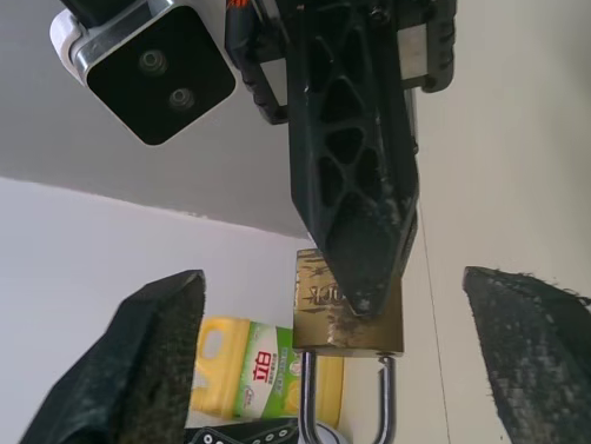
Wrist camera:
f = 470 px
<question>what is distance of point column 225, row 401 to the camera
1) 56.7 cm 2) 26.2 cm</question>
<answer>1) 56.7 cm</answer>
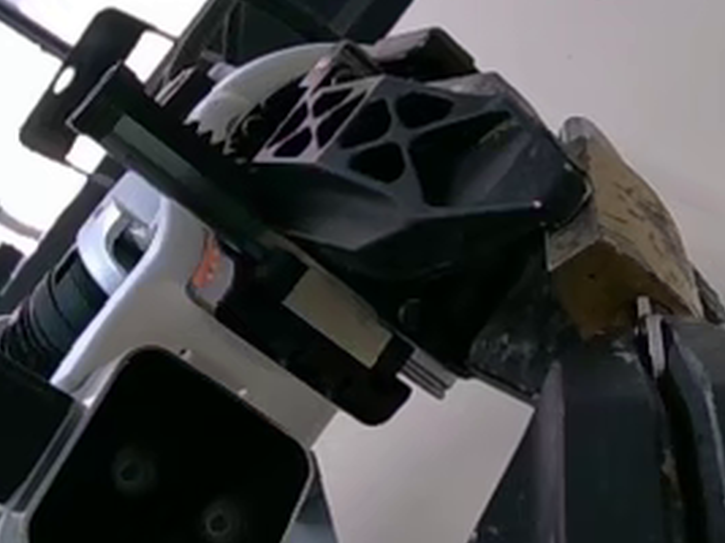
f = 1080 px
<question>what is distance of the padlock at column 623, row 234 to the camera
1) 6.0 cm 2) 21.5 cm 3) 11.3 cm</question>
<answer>3) 11.3 cm</answer>
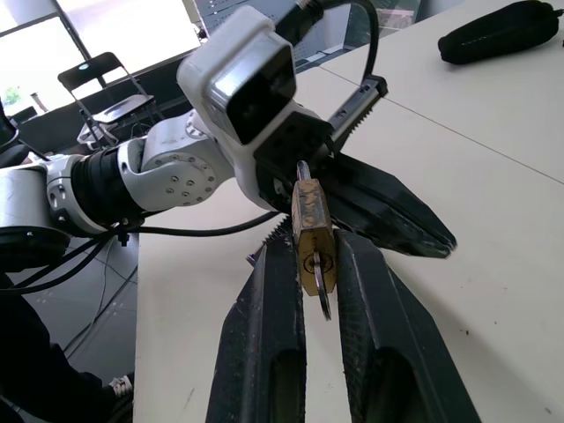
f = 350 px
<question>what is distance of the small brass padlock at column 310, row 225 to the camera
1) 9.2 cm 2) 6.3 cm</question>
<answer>1) 9.2 cm</answer>
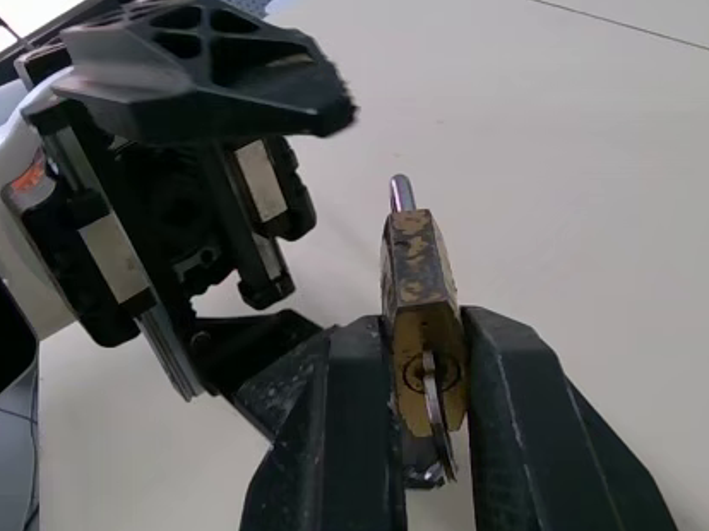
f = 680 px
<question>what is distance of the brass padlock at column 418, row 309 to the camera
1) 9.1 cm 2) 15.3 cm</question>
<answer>1) 9.1 cm</answer>
